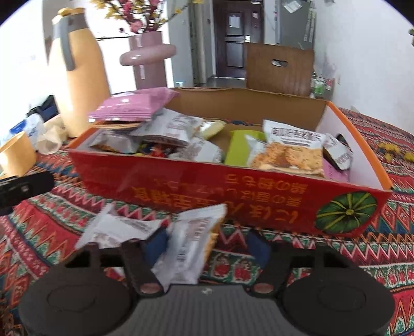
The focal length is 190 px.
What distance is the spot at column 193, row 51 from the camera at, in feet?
9.3 feet

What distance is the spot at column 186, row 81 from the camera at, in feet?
9.4 feet

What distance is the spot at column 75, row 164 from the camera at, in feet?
0.6 feet

